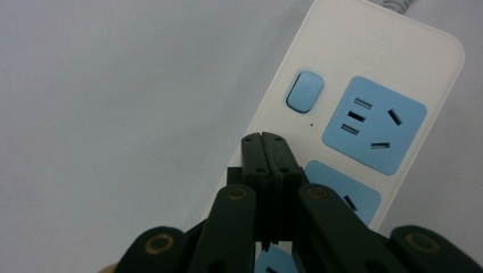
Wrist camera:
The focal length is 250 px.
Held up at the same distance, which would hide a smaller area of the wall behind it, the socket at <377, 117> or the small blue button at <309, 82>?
The small blue button.

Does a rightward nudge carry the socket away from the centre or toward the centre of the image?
Away from the centre.

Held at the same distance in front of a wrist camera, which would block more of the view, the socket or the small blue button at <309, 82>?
The socket.

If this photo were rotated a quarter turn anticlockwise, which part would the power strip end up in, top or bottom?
Top.

